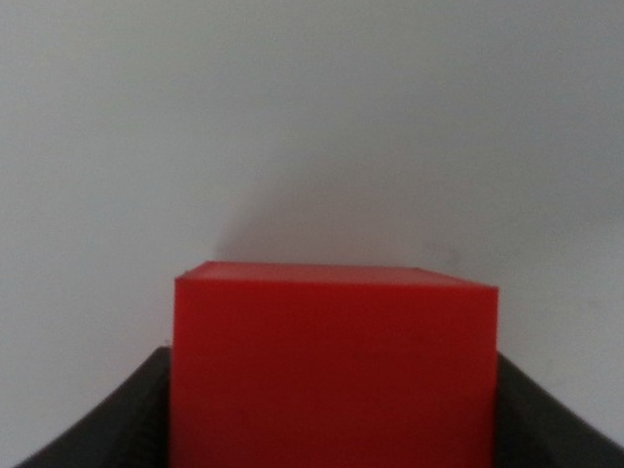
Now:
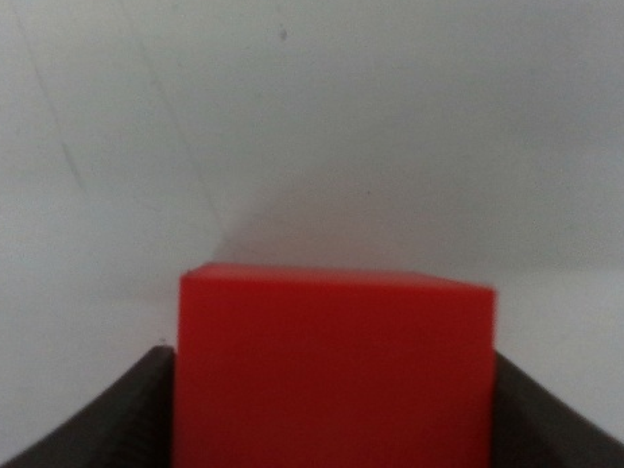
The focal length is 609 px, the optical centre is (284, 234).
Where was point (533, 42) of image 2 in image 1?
out of view
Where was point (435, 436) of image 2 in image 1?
moved
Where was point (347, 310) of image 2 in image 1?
moved
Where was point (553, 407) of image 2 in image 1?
on the gripper
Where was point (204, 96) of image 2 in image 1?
out of view
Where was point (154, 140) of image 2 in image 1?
out of view
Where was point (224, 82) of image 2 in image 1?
out of view
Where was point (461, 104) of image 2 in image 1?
out of view
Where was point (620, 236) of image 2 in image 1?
out of view
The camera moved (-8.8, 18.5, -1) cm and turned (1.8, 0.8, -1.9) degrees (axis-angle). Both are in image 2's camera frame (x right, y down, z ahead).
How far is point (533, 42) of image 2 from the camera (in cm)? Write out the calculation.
In image 1: out of view, so can't triangulate
Depth ≈ 15.2 cm
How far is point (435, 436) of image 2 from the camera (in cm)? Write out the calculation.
In image 1: it moved, so can't triangulate
Depth ≈ 9.9 cm
